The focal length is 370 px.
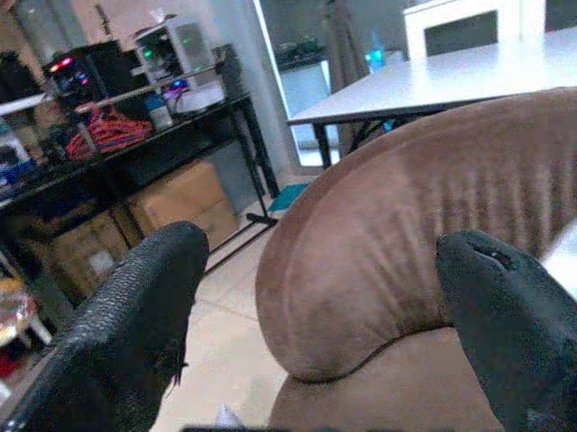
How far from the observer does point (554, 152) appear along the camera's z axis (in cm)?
54.6

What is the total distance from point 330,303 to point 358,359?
12.7 centimetres

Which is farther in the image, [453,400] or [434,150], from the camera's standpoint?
[434,150]

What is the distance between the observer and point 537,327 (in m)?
0.064

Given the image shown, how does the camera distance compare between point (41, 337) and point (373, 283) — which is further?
point (41, 337)

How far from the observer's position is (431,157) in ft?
2.072

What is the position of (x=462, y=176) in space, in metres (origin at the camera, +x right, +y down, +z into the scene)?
(0.284, -0.065, 0.607)

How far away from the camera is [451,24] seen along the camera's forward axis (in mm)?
1218

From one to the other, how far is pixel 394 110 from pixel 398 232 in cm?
32.4

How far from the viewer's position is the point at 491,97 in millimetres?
689

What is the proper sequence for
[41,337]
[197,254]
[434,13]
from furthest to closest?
[41,337] > [434,13] > [197,254]

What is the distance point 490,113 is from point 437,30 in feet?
2.636

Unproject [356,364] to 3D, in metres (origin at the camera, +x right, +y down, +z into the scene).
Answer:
(0.113, 0.262, 0.642)

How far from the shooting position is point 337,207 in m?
0.632

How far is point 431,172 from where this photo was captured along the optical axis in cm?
62.7

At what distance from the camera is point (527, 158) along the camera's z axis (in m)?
0.565

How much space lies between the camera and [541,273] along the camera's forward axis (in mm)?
72

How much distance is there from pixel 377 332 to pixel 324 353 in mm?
109

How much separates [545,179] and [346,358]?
1.398 ft

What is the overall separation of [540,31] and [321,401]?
1.215 m

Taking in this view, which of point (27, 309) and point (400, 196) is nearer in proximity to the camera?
point (400, 196)

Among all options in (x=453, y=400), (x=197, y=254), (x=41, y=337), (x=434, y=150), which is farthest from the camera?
(x=41, y=337)

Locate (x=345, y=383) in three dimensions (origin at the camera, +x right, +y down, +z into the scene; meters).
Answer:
(0.092, 0.287, 0.624)
